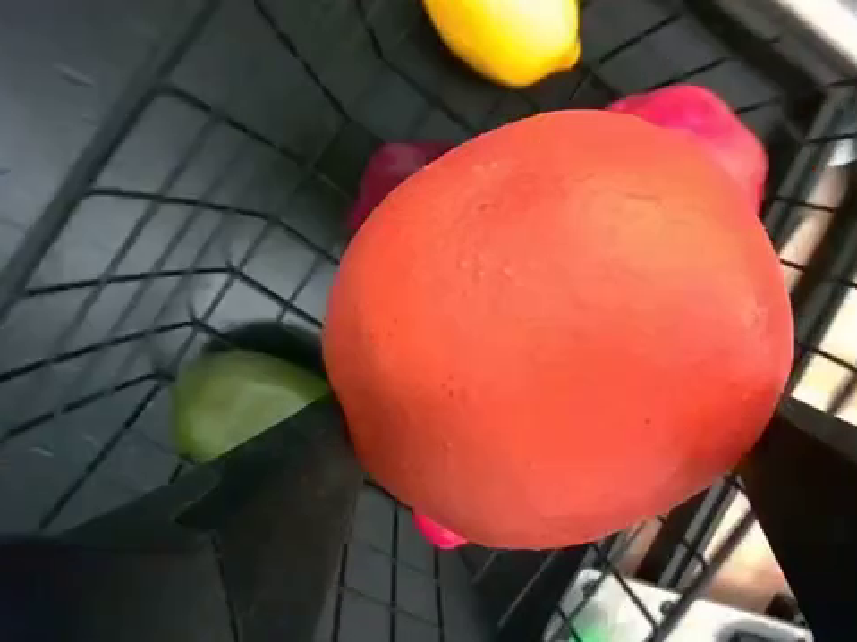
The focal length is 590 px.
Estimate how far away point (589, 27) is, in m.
0.275
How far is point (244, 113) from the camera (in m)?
0.246
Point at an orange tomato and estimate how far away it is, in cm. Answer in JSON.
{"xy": [559, 329], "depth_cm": 7.8}
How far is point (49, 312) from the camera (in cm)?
24.3
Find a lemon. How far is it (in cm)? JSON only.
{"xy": [503, 36], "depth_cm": 22.9}
